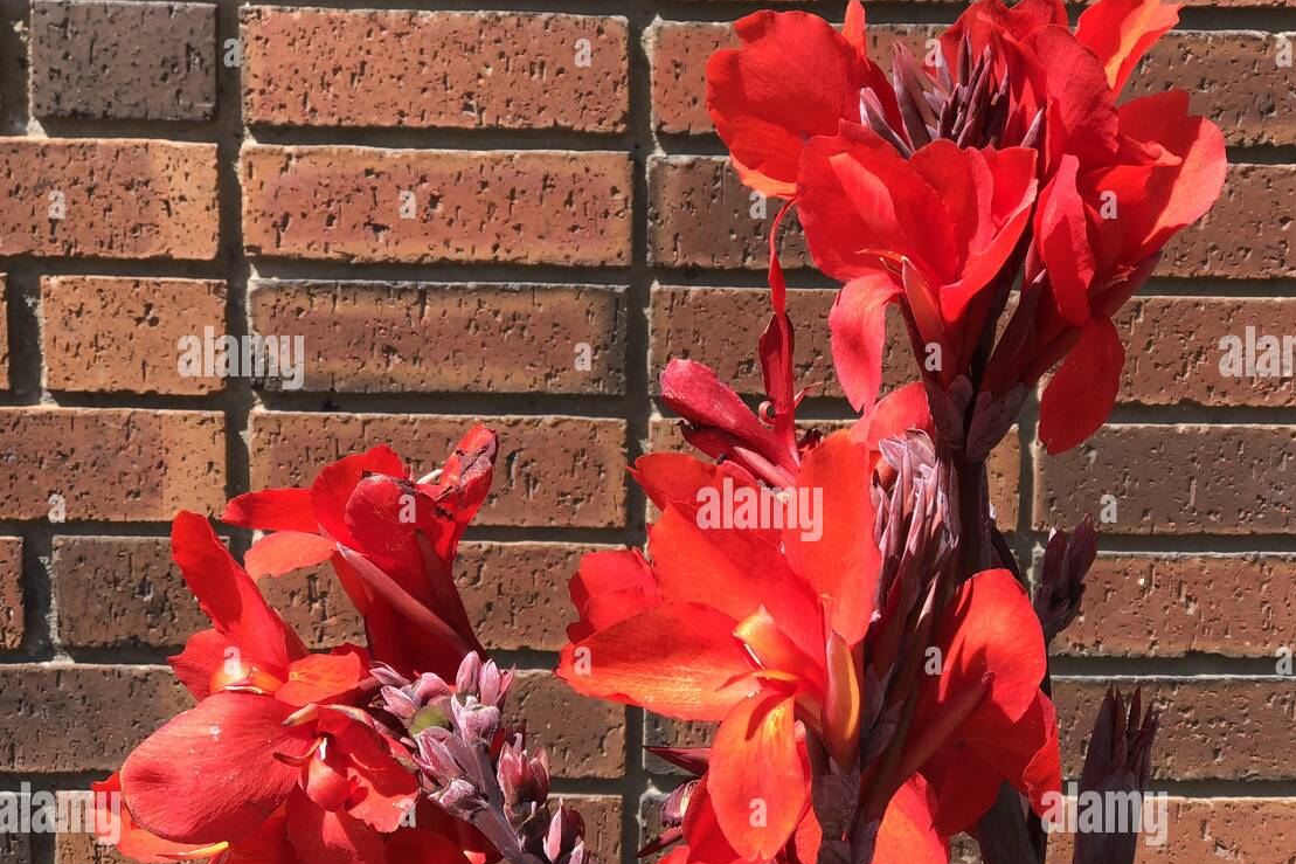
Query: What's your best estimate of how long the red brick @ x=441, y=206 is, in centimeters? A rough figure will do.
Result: 22
